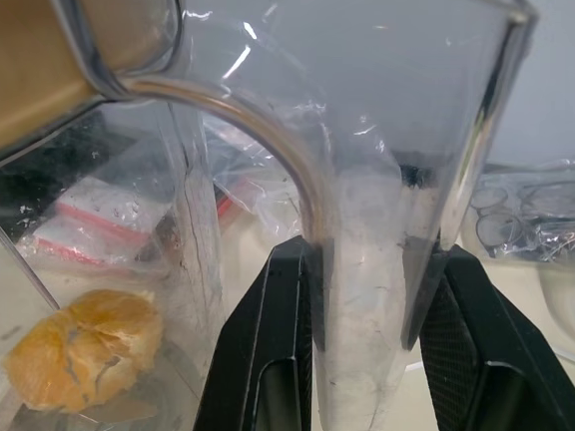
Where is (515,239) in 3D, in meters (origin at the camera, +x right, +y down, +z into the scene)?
(0.241, 0.026, 0.408)

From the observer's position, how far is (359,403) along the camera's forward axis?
0.10 metres

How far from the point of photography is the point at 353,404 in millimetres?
94

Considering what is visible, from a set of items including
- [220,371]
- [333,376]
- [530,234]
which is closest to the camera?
[220,371]

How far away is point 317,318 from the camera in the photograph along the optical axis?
8.3 cm

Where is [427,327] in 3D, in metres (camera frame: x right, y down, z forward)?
(0.027, 0.022, 0.075)

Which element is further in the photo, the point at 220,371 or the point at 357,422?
the point at 357,422

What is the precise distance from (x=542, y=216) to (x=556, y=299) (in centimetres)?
8.6

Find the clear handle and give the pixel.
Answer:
(369, 282)

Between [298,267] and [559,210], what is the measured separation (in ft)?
1.37

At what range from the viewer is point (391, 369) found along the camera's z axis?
0.09 metres

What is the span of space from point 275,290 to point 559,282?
0.41 meters

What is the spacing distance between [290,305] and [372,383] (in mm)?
40

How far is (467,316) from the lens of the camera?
0.06m

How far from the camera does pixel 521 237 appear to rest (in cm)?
40.4

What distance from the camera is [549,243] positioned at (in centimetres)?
38.0

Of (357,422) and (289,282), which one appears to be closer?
(289,282)

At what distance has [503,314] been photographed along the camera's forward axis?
6.5 centimetres
